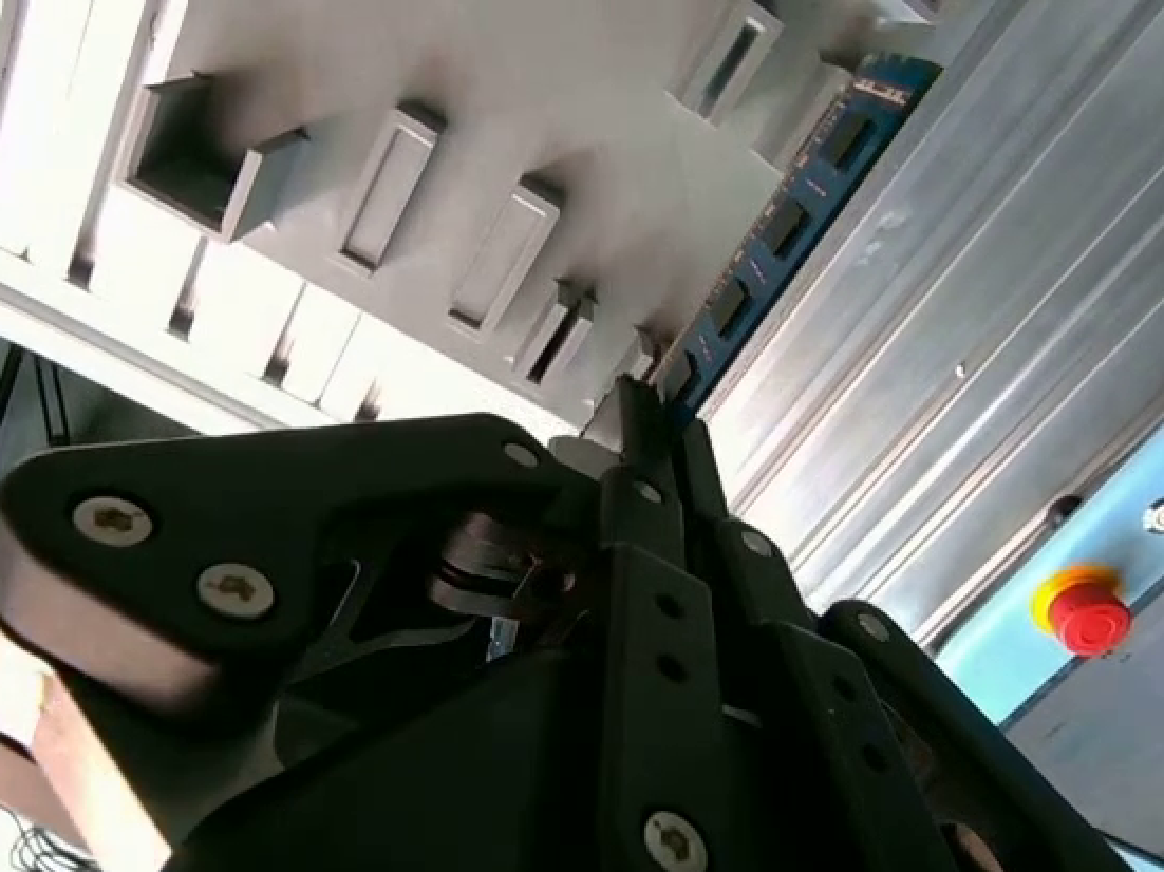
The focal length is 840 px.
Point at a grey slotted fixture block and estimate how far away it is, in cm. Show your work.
Location: (404, 148)
Edge pixels: (361, 176), (411, 199)
Apparent span = sqrt((411 - 361)^2 + (199 - 176)^2) = 55 px
Physical span ≈ 1.8 cm
Depth = focal length * physical span / apparent span = 840 * 1.8 / 55 = 27.5 cm
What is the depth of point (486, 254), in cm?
29.9
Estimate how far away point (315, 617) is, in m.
0.078
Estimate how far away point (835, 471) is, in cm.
36.0
